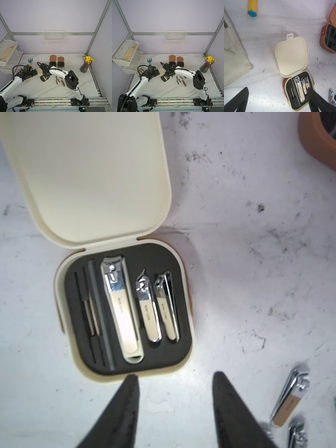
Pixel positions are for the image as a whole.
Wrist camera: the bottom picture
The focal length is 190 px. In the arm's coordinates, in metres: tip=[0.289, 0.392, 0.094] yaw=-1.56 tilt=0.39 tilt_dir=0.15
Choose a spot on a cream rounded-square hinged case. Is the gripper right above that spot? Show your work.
Cream rounded-square hinged case: at (88, 169)
Spot straight below the gripper: (179, 335)
Offset right in the image ≈ -0.067 m
Offset up in the image ≈ 0.119 m
Image right, in the arm's axes = (cos(yaw), sin(yaw)) = (cos(-1.56), sin(-1.56)) = (0.011, -1.000)
Image up, in the arm's axes = (-sin(yaw), cos(yaw)) = (1.000, 0.011)
Move = offset right · image right + offset up · image up = -0.067 · (0.011, -1.000) + 0.119 · (1.000, 0.011) = (0.118, 0.068) m
Target = tip + move = (0.289, 0.392) + (0.118, 0.068) = (0.407, 0.460) m
Distance to move = √(0.118² + 0.068²) = 0.136 m
Lined up (within 0.02 m)? 0.136 ≥ 0.02, so no
